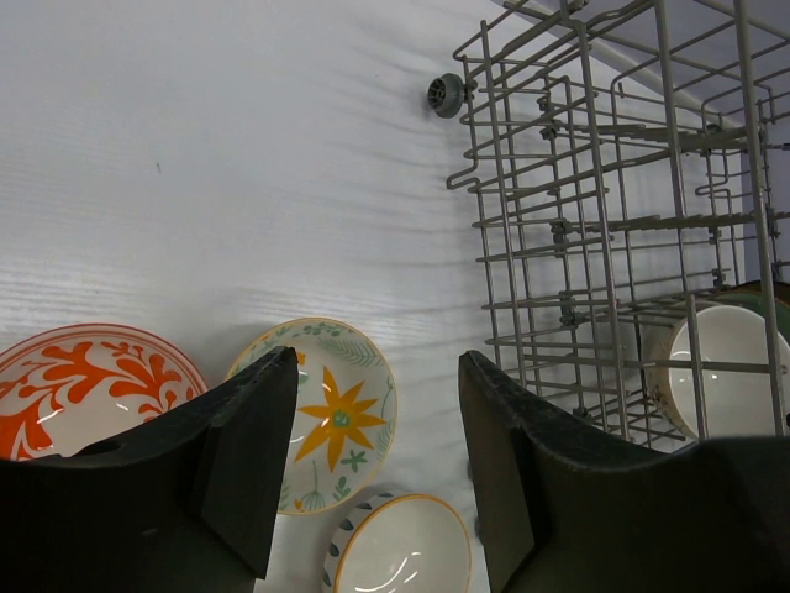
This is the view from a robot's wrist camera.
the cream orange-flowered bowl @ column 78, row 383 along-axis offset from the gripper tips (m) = 0.051
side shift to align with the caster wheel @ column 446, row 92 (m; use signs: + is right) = +0.046
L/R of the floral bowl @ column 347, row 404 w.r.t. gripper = left
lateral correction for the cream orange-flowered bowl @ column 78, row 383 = left
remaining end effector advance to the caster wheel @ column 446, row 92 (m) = 0.304
